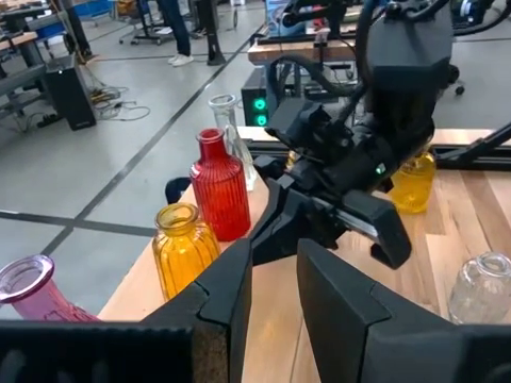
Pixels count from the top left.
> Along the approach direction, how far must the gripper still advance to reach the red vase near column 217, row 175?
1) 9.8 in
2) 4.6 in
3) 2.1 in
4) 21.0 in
1)
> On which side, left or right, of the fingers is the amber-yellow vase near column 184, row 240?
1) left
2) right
1)
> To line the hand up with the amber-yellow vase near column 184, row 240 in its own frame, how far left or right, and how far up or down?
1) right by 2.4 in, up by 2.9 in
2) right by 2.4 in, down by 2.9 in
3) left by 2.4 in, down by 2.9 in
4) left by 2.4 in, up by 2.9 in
3)
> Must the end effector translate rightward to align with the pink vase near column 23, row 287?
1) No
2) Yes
1)
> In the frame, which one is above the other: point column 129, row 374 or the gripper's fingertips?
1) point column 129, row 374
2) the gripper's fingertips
2)
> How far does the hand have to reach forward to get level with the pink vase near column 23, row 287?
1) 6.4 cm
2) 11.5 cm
1)
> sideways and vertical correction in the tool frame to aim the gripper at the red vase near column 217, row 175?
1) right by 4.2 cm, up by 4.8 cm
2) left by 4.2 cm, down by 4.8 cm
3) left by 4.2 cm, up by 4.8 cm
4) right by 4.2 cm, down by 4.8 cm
2)
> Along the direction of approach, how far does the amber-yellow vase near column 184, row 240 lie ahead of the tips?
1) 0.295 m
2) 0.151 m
2)
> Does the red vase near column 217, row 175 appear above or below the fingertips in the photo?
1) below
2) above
2)
